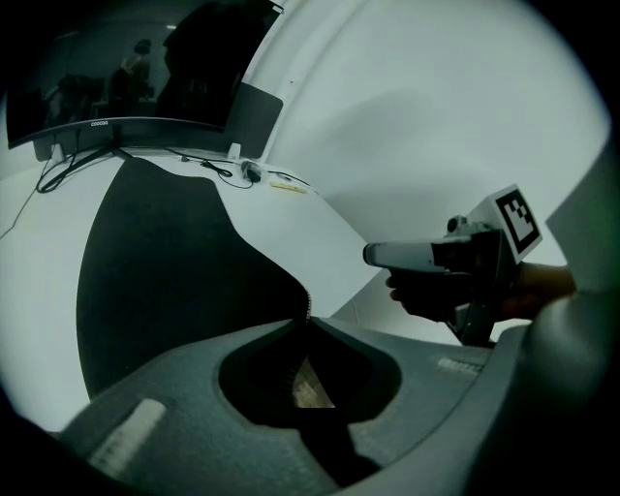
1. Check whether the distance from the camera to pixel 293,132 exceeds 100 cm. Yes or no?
No
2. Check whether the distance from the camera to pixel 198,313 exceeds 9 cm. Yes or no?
Yes
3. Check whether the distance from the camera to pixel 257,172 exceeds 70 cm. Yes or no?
No
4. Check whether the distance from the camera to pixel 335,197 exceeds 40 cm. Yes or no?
Yes
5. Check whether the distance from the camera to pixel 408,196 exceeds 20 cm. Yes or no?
Yes
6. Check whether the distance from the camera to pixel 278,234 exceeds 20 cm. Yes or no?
Yes
